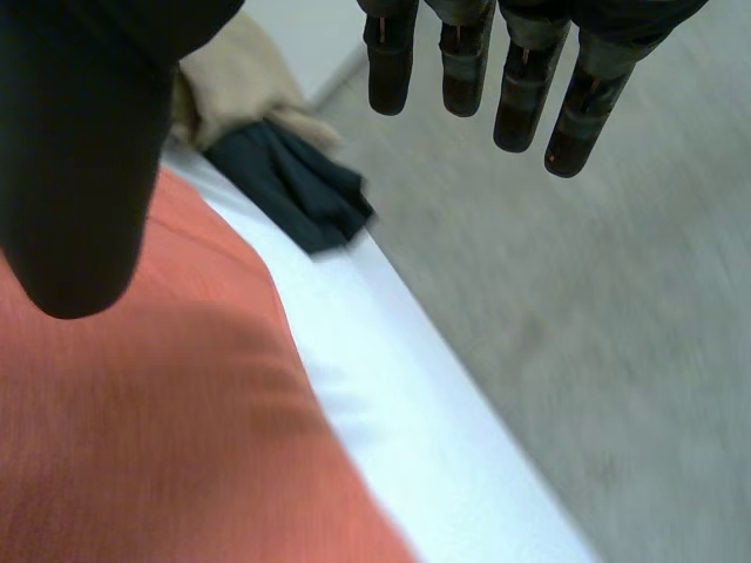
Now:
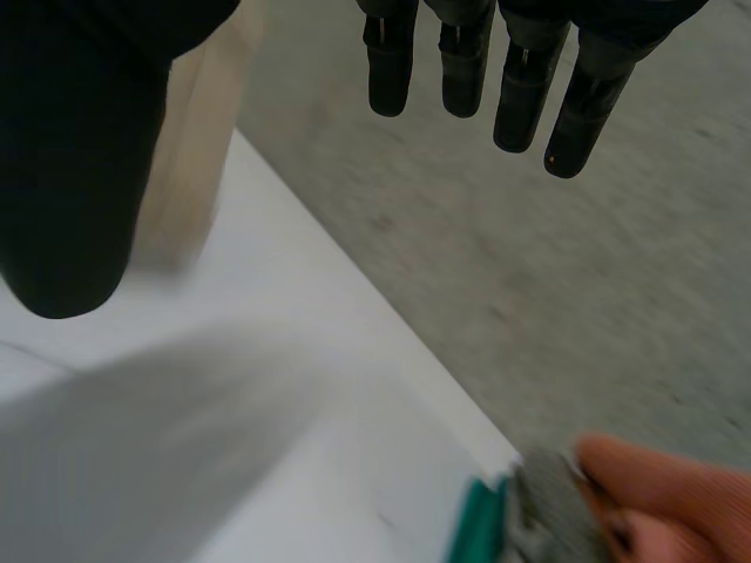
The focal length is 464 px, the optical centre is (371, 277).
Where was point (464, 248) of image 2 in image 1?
[728, 531]
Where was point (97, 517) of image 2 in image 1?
out of view
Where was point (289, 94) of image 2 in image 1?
[499, 306]
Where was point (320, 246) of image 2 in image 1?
[533, 497]
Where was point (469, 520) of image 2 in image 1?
out of view
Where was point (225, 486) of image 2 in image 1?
out of view
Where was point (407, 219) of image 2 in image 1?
[640, 473]
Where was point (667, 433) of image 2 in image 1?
out of view
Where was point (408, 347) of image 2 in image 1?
out of view
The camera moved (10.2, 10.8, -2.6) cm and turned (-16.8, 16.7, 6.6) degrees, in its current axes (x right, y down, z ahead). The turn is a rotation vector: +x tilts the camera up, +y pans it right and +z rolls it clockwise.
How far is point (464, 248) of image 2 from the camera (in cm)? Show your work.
In image 1: (728, 531)
Lens distortion: small
Corrected for the turn = (728, 531) rotated by (16.8, -16.7, -6.6) degrees = (541, 326)
Shift in y = 326 - 248 = 78 px
Pixels from centre = 326 - 277 = 49 px
Depth = (focal length * move down - pixels from centre * move ahead) / shift = (464 * 10.8 - 49 * (-2.6)) / 78 = (5011.2 - (-127.4)) / 78 = 5138.6 / 78 = 65.9 cm
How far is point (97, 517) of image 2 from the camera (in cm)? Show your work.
In image 1: out of view, so can't triangulate
Estimated depth: about 16.4 cm
